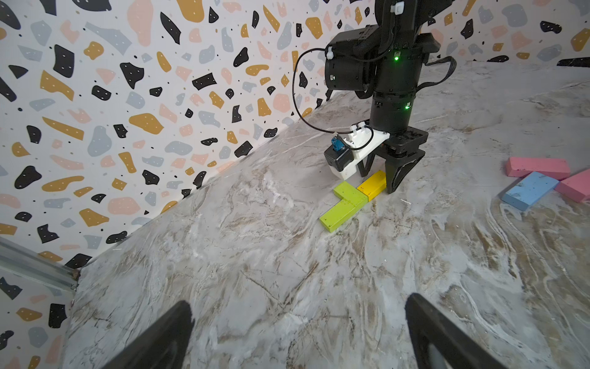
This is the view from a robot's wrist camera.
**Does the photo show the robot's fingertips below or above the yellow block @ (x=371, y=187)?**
below

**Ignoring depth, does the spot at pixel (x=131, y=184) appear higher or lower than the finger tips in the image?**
higher

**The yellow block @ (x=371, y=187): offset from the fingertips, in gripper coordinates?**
14.7 cm right, 7.6 cm down, 27.7 cm forward

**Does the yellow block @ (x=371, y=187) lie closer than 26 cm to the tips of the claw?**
no

